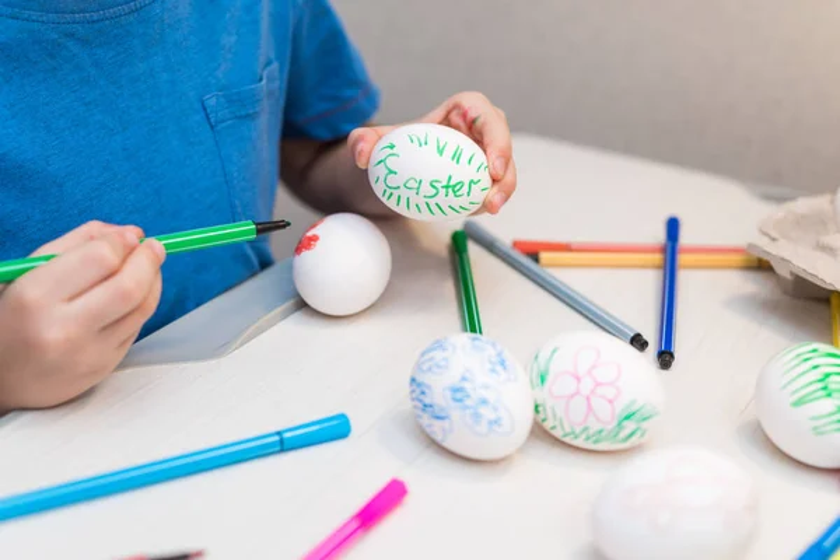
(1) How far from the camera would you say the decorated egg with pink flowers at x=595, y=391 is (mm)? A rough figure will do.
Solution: 526 millimeters from the camera.
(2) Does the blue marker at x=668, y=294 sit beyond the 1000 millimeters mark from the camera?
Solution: no
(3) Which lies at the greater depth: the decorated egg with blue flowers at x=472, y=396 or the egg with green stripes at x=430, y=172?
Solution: The egg with green stripes is farther.
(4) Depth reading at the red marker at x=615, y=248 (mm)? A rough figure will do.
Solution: Somewhere near 689 millimeters.
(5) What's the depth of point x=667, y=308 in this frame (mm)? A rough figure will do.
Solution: About 629 millimeters.
